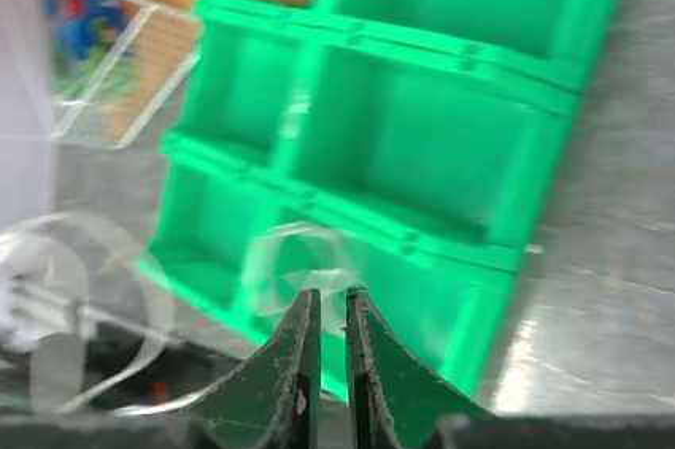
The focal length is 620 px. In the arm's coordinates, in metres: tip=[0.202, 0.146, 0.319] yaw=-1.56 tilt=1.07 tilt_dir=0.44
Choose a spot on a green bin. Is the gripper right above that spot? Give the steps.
Green bin: pixel (439, 135)
Spot straight below the gripper: (621, 273)
Error right in the image ≈ -0.127 m
Error up in the image ≈ 0.103 m
Image right, in the arm's axes = (cos(yaw), sin(yaw)) = (cos(-1.56), sin(-1.56)) = (0.011, -1.000)
Image up, in the arm's axes = (-sin(yaw), cos(yaw)) = (1.000, 0.011)
Move = error right × image right + error up × image up = -0.127 × (0.011, -1.000) + 0.103 × (1.000, 0.011) = (0.102, 0.128) m
New position = tip + move = (0.202, 0.146) + (0.102, 0.128) = (0.304, 0.274) m
Distance to move = √(0.102² + 0.128²) = 0.164 m
Lined up (within 0.02 m)? 0.164 ≥ 0.02, so no
